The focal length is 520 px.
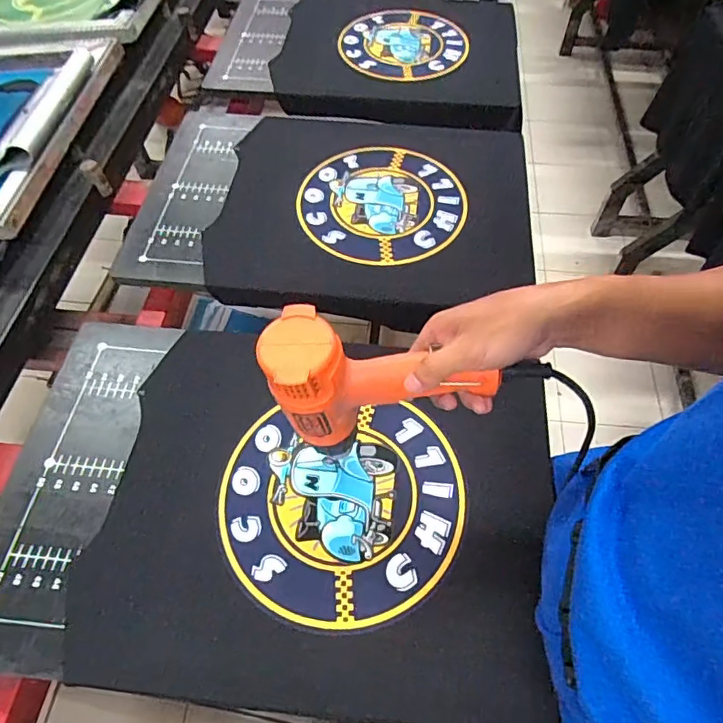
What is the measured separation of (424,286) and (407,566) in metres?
0.384

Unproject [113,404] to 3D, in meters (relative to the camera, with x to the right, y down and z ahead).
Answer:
(-0.295, 0.052, 0.625)

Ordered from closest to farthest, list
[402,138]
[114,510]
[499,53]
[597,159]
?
[114,510] → [402,138] → [499,53] → [597,159]

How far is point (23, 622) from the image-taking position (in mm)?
500

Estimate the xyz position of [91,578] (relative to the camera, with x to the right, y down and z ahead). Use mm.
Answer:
(-270, 219, 520)

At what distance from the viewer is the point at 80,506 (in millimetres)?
564

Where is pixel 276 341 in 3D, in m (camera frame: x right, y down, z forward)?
(-0.063, -0.015, 0.390)

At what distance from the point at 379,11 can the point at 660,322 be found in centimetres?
113.6

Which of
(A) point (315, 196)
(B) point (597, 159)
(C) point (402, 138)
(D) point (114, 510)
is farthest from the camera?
(B) point (597, 159)

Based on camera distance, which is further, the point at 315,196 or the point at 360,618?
the point at 315,196

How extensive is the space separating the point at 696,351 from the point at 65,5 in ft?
4.665

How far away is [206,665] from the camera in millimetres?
479

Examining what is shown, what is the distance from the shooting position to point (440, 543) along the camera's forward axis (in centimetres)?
53.5

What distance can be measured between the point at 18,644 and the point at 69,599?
5.3cm

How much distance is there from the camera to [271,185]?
877 millimetres

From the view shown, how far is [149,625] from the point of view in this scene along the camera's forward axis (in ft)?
1.619

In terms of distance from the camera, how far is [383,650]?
482mm

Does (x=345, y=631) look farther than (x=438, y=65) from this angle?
No

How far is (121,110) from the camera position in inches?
39.29

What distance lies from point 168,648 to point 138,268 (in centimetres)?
51.3

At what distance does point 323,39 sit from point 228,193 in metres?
0.522

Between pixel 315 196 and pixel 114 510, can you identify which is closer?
pixel 114 510

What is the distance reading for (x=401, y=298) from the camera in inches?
28.42
